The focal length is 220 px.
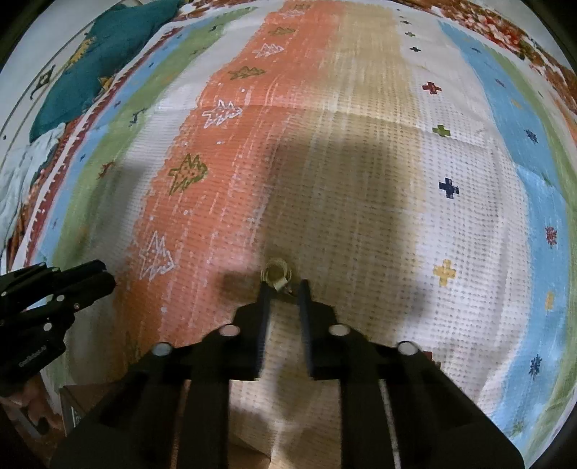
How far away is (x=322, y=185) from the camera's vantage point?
137mm

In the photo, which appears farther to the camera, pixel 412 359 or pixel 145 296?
pixel 145 296

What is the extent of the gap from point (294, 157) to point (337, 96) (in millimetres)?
76

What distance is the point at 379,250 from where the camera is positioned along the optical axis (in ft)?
0.395

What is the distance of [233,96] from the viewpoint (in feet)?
0.590

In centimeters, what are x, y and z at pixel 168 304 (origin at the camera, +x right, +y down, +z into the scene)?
(-8.1, 4.6, 13.1)

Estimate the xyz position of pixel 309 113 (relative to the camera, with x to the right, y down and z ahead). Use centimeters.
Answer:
(1.7, -9.9, 15.8)

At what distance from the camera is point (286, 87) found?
172 millimetres

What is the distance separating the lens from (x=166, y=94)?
209 millimetres

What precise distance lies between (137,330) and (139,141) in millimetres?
194

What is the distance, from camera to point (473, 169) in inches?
4.69

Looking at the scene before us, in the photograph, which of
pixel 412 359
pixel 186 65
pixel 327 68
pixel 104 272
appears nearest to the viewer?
pixel 412 359

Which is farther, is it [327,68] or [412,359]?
[327,68]

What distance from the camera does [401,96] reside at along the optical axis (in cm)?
15.0

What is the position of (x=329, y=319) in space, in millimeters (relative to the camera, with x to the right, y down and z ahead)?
(18, 35, 88)

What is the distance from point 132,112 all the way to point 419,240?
36.1 cm

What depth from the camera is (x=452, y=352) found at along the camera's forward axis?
92mm

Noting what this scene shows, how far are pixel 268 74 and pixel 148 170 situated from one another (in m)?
0.153

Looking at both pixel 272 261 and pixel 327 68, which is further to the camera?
pixel 327 68

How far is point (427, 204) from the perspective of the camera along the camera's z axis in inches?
4.77

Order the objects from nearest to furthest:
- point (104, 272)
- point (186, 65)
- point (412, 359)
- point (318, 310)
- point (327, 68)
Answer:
point (412, 359)
point (318, 310)
point (104, 272)
point (327, 68)
point (186, 65)

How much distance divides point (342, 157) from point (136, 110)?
0.933 ft

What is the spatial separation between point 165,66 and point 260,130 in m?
0.294
